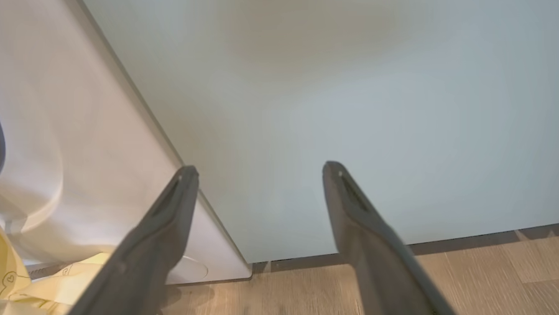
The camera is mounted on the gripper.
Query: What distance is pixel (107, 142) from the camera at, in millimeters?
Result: Estimated at 269 millimeters.
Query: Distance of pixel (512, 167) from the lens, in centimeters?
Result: Depth: 31.5 centimeters.
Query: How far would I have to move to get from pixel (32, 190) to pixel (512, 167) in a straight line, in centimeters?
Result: About 53.5 centimeters.
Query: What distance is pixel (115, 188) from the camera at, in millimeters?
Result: Looks like 318 millimeters.
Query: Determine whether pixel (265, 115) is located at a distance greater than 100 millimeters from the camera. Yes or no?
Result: Yes.
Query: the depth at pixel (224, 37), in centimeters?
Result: 20.2 centimeters.
